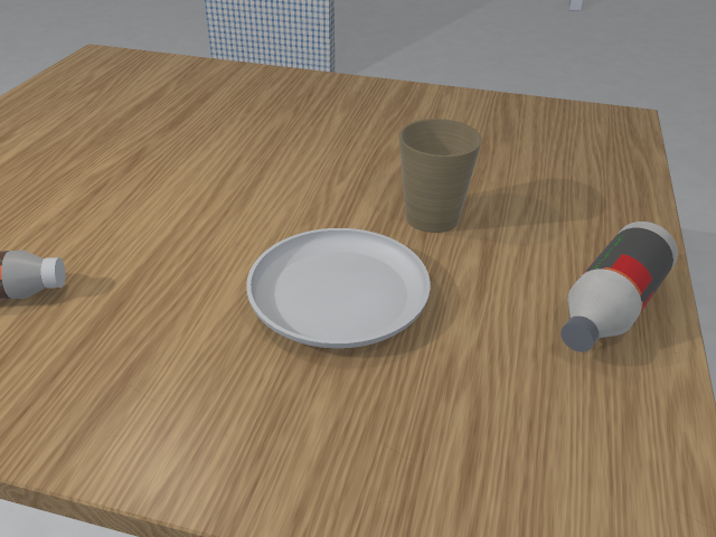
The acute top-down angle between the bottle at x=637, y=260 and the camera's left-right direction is 52°.
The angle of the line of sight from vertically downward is 52°.
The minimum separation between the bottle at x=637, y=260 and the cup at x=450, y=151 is 6.3 inches.
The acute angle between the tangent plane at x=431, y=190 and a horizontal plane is 83°.
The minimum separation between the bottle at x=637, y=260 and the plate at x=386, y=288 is 5.0 inches.
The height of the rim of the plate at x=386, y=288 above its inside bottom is 0.6 inches.
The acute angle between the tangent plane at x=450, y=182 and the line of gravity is 8°.
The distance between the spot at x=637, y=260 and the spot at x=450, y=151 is 9.9 inches.
